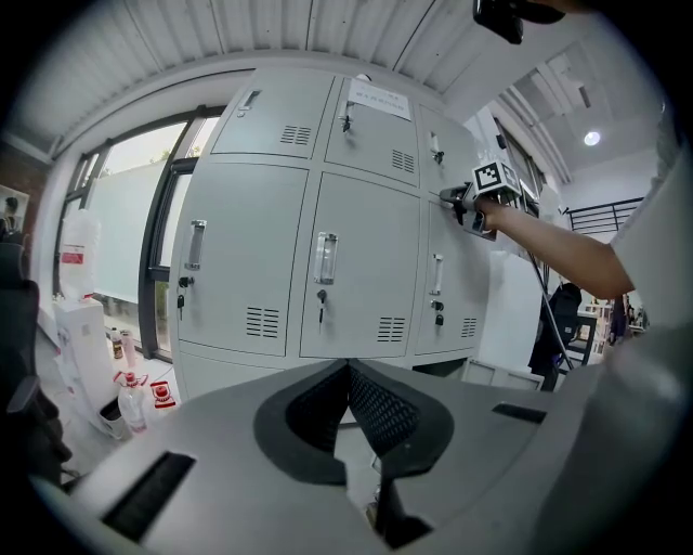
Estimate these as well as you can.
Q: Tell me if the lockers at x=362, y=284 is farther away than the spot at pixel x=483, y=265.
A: no
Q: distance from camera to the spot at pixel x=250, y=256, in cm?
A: 30.7 cm
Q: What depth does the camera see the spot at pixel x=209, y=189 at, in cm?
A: 28.0 cm
